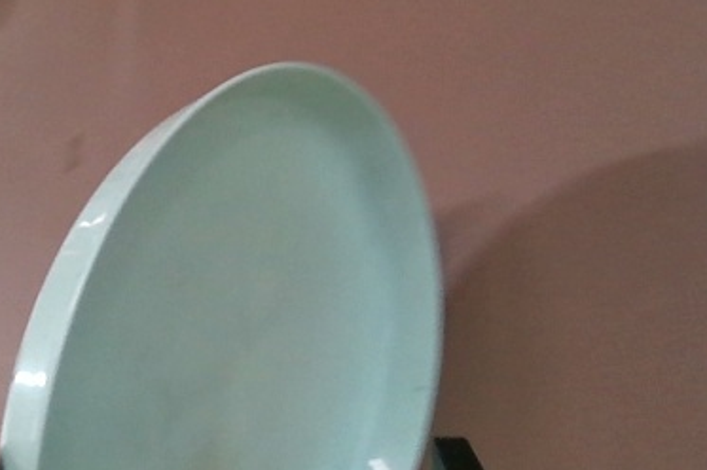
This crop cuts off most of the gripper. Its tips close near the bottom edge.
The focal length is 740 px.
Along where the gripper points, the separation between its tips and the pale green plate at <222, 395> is 0.040 m.
